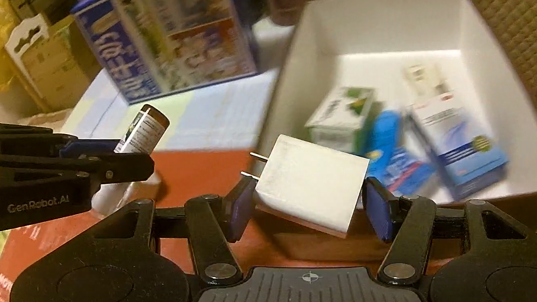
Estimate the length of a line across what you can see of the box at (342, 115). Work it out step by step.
Real size ≈ 6.3 cm
Edge pixels: (316, 109), (370, 123)
Apparent size = √((370 − 316)² + (123 − 109)²) = 56 px
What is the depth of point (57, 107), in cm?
113.2
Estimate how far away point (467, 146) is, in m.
0.283
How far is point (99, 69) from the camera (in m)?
1.151
